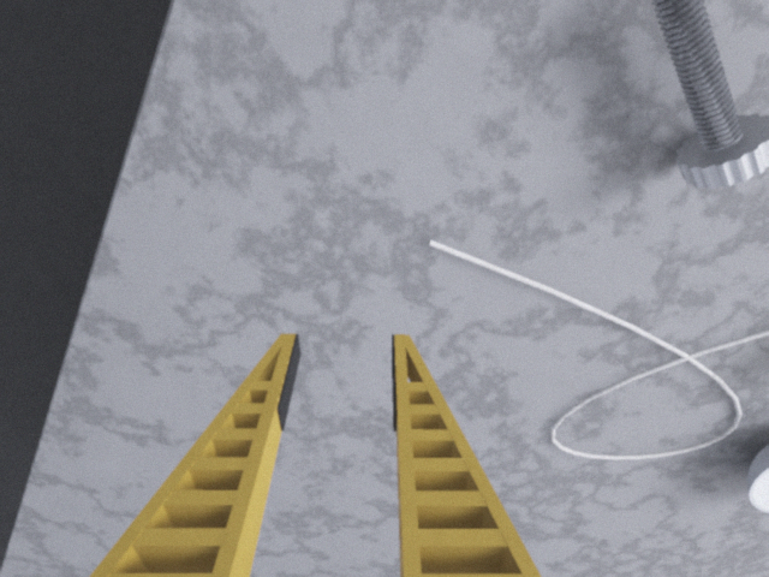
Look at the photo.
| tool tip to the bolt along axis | 0.106 meters |
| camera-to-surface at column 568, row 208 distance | 0.246 meters |
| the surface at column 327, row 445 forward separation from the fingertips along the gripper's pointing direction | 0.139 meters |
